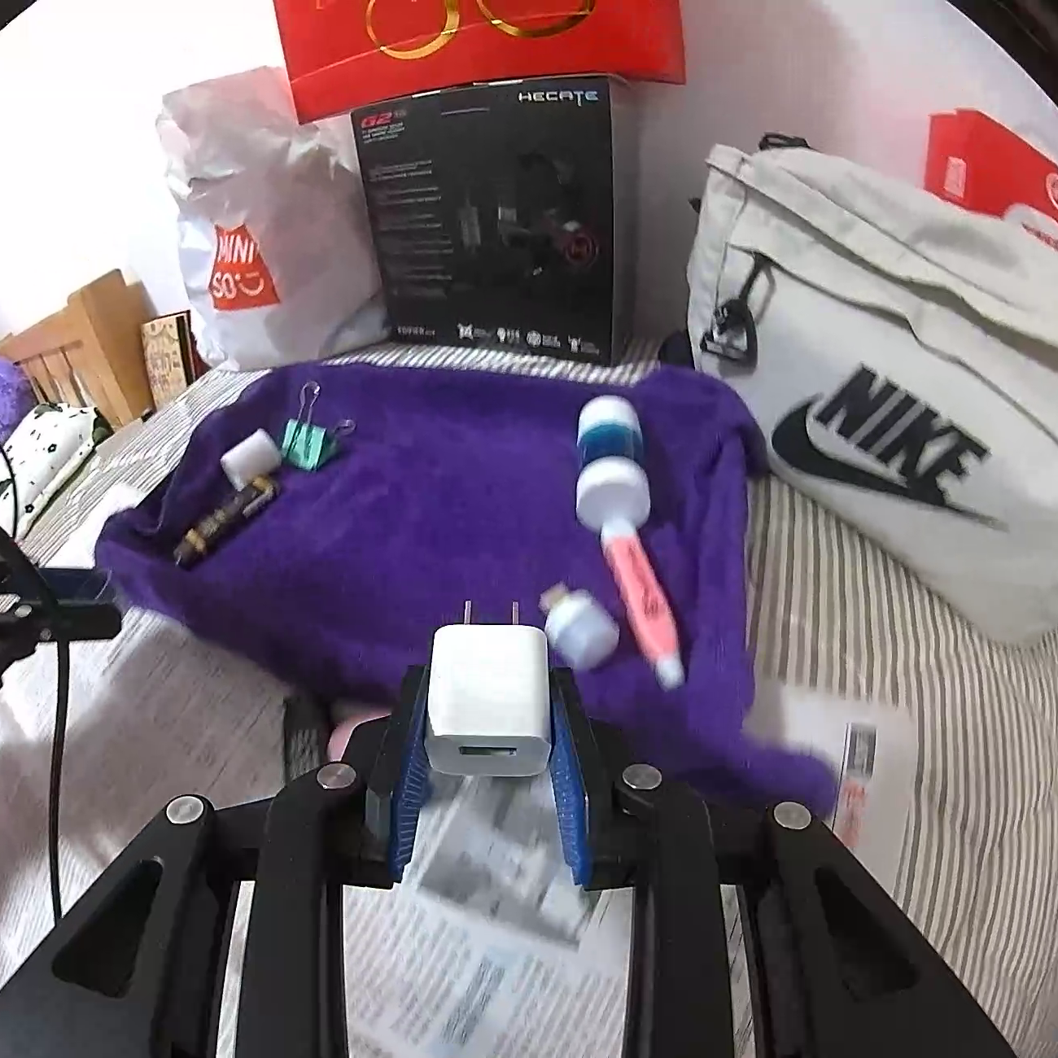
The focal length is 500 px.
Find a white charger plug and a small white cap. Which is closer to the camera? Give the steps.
White charger plug: at (488, 701), depth ~ 10.2 cm
Small white cap: at (582, 625), depth ~ 18.5 cm
Compare the depths: 10.2 < 18.5
Closer: white charger plug
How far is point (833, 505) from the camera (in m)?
0.233
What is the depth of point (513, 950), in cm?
12.7
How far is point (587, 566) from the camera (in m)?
0.231
